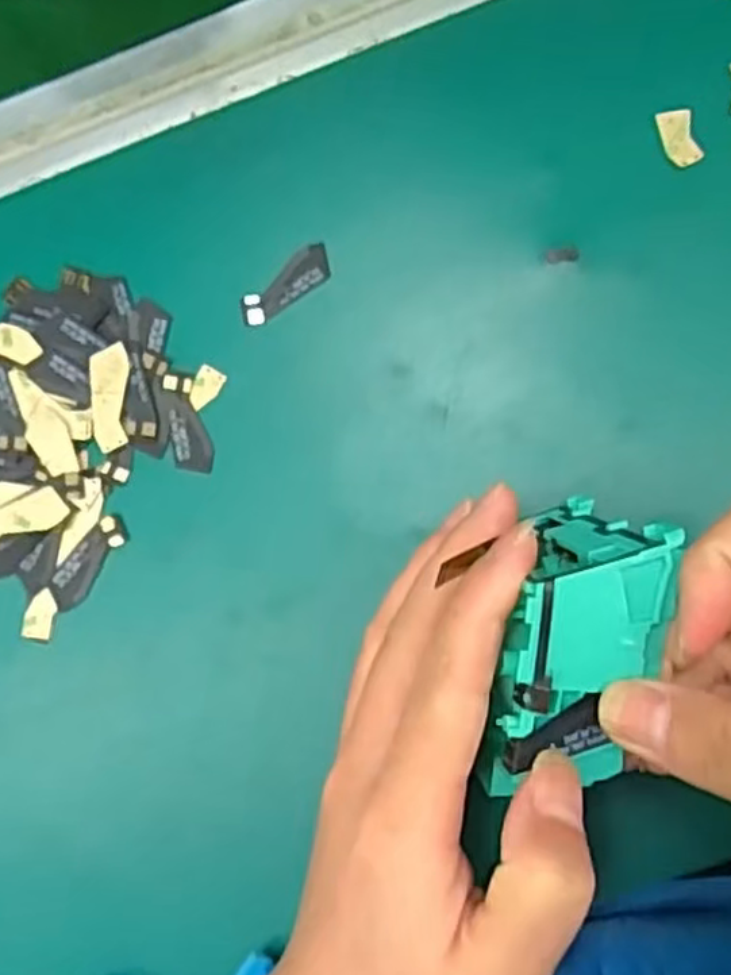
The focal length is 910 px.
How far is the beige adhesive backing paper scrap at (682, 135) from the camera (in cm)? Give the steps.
Opposite edges: (670, 110), (687, 167)
Actual size ≈ 2.0 cm
Size in the image = √((687 - 670)² + (167 - 110)²) = 59 px
Distance = focal length × actual size / size in the image = 910 × 2.0 / 59 = 30.8 cm
